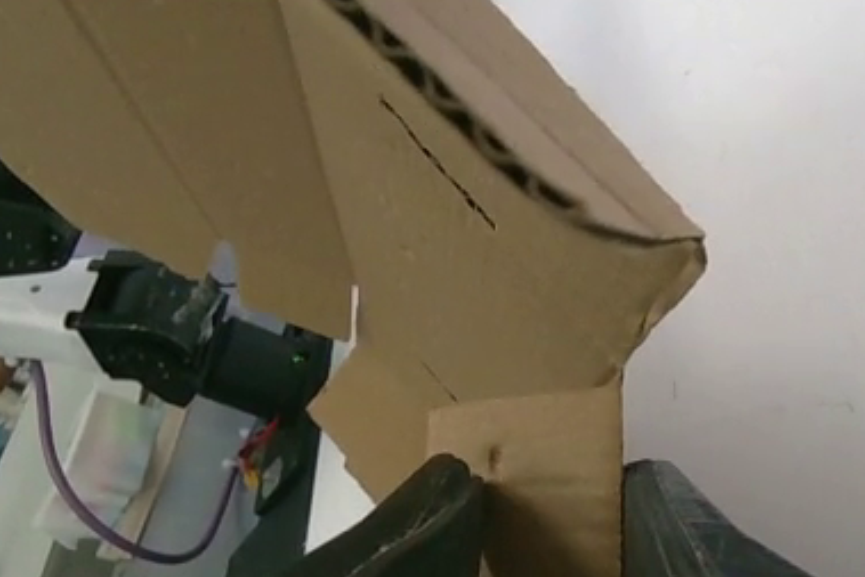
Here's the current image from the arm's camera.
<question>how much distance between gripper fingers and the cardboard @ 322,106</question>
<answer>around 0.070 m</answer>
